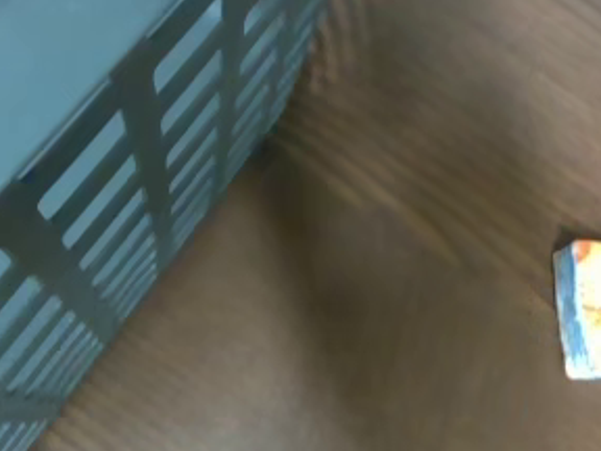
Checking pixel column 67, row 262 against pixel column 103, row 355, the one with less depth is pixel column 67, row 262.
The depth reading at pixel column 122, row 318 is 31.5 cm.
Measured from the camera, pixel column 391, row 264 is 36.9 cm away.
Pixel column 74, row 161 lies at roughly 14.6 cm from the camera.
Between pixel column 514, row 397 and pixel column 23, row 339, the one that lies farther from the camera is pixel column 514, row 397.
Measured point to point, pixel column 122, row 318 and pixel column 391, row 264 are 14.1 cm apart.
